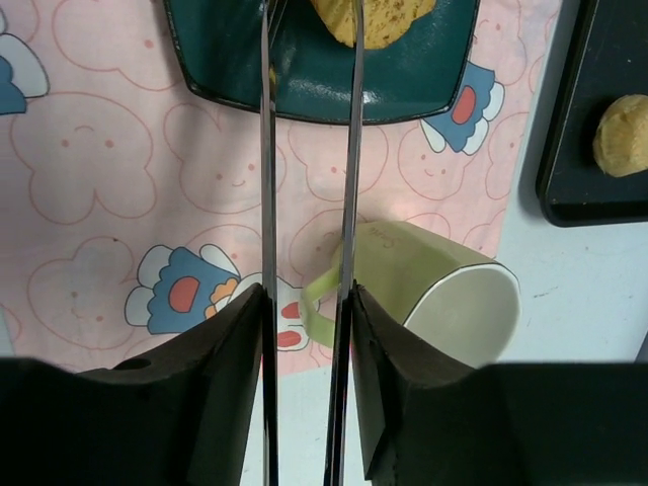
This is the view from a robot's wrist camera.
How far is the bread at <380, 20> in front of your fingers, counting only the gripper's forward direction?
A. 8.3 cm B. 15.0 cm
B.
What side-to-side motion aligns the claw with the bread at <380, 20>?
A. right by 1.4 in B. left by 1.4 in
A.
